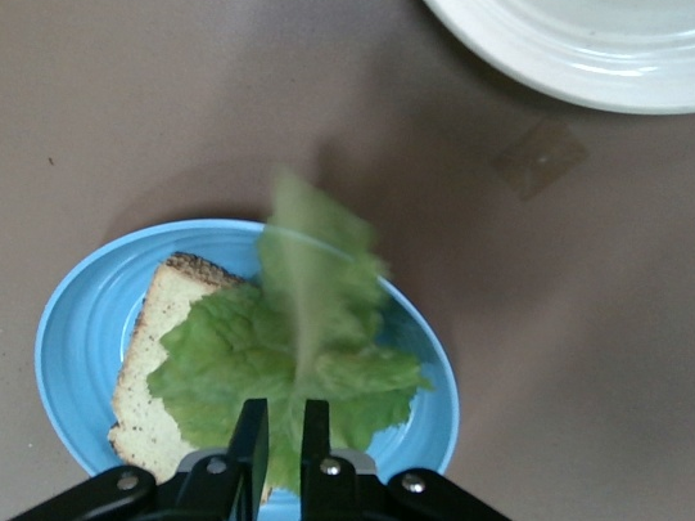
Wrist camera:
**The lettuce: which way does the blue plate located at <85, 326> have to move to get there, right or left?**
right

**Is advancing the gripper 0.6 in too little to take its fingertips up to the lettuce? (Y/N)**
Y

**Would the gripper's fingertips be past the blue plate located at <85, 326> after a 2 in push forward? (Y/N)**
N

